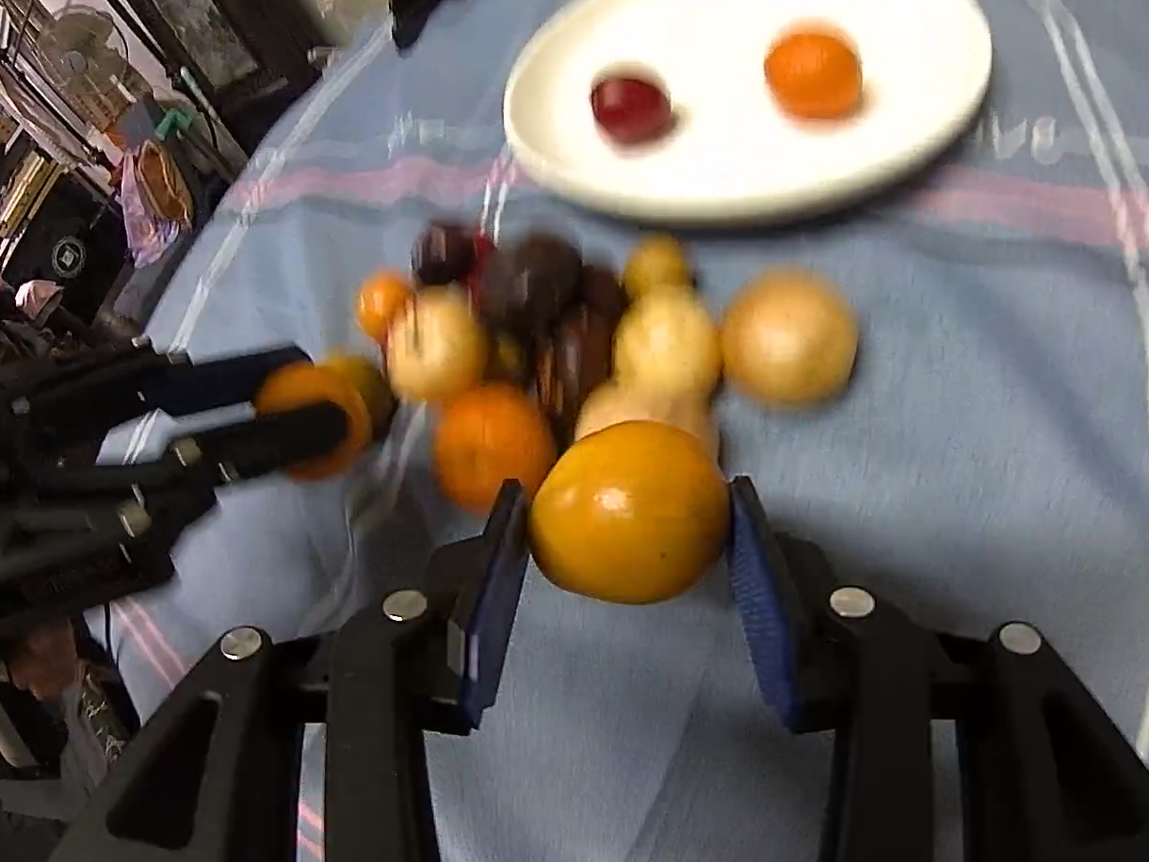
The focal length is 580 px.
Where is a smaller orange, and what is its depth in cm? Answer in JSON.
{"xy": [384, 291], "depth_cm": 26.0}
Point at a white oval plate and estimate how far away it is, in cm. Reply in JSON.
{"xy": [703, 15], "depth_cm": 32.1}
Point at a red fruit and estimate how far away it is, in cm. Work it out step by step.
Position in the image: (630, 108)
Endpoints: (592, 110), (671, 110)
Apparent span = 671 - 592 = 79 px
True span ≈ 3.7 cm
Depth = focal length × true span / apparent span = 580 × 3.7 / 79 = 27.2 cm
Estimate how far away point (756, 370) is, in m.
0.18
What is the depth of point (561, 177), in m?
0.24
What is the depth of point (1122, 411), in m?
0.14
